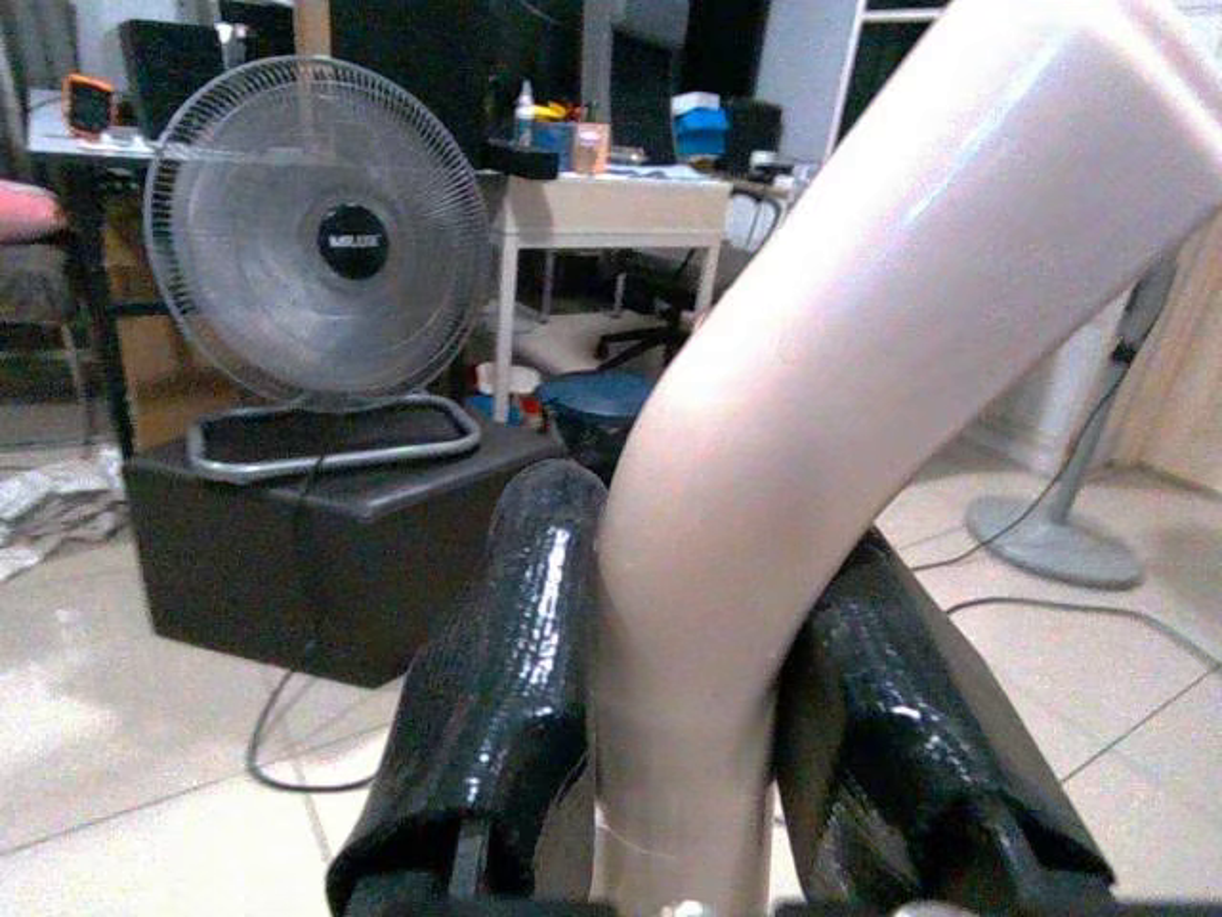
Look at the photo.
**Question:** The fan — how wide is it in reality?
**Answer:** 0.406 m.

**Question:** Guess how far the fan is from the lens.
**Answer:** 0.916 m.

